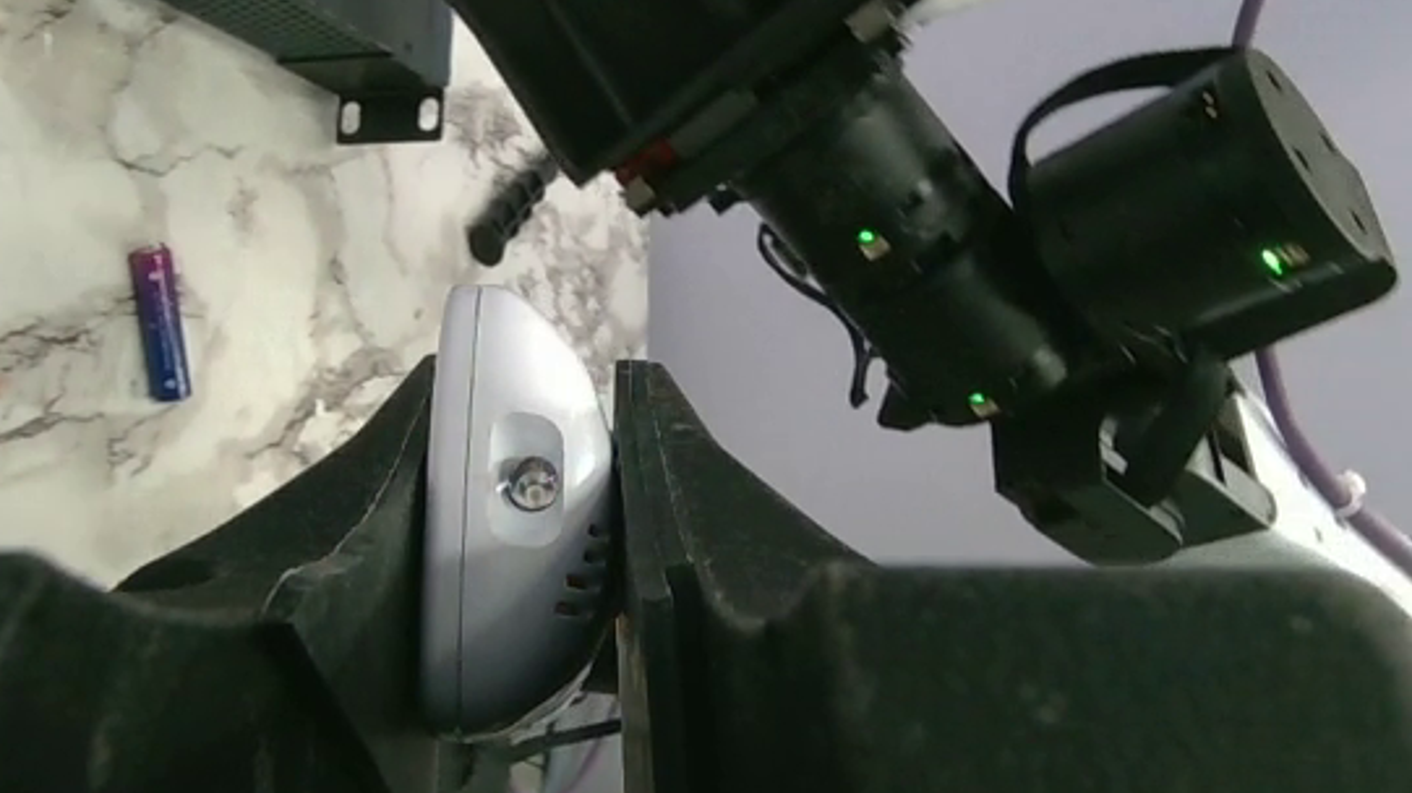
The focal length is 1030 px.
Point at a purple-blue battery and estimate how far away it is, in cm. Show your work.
Position in the image: (160, 324)
Edge pixels: (149, 250), (173, 402)
Span in the image = sqrt((173 - 149)^2 + (402 - 250)^2) = 154 px
Real span ≈ 4.4 cm
Distance = focal length * real span / span in the image = 1030 * 4.4 / 154 = 29.4 cm
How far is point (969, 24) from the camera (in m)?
0.812
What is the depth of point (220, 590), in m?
0.069
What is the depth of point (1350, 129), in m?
0.725
